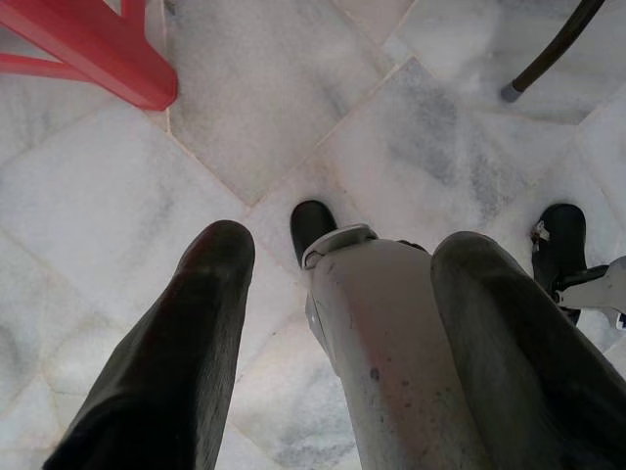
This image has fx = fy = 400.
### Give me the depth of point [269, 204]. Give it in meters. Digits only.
0.610

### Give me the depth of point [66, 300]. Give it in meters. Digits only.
0.624

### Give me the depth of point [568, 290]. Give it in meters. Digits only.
0.551

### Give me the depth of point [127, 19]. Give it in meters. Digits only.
0.458

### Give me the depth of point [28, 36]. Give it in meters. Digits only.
0.361

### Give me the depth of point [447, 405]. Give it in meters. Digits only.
0.093

